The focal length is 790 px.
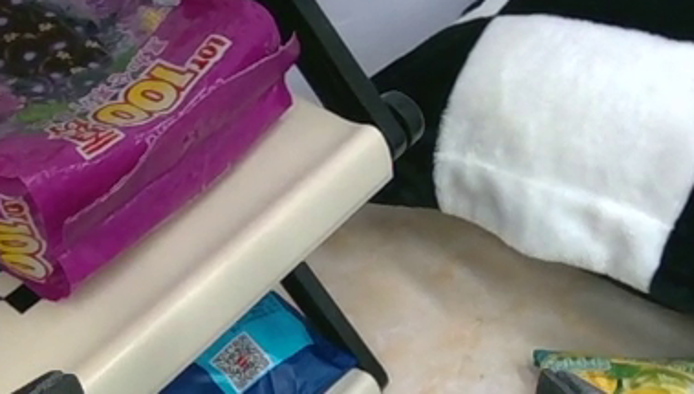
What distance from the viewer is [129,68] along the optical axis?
0.987 feet

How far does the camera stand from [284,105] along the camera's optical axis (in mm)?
345

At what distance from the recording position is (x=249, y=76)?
311 mm

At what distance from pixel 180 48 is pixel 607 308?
37.8cm

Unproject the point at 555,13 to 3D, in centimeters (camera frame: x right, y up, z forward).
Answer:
(12.5, 10.9, 50.0)

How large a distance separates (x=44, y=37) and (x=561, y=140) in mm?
295

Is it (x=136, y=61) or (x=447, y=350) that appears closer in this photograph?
(x=136, y=61)

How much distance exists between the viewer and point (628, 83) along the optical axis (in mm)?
462

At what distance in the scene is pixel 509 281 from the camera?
0.581 m

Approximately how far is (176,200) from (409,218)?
34.4 centimetres

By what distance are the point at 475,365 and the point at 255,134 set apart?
0.269 meters

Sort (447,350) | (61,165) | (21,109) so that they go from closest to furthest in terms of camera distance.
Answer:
(61,165)
(21,109)
(447,350)

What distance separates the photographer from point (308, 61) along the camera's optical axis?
1.164 feet

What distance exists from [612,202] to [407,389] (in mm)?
175

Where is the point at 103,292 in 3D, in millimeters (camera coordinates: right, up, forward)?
(-91, -35, 288)

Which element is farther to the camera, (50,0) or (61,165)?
(50,0)

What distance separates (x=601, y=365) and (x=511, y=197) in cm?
11.9

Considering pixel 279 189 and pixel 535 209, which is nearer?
pixel 279 189

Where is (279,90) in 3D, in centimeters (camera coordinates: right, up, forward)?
(-2.9, 4.3, 33.6)

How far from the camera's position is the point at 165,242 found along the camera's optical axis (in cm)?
30.4

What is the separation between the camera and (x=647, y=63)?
462 mm

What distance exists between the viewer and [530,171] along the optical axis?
0.486 m

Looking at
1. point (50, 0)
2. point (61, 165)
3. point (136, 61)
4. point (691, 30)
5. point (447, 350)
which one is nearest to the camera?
point (61, 165)
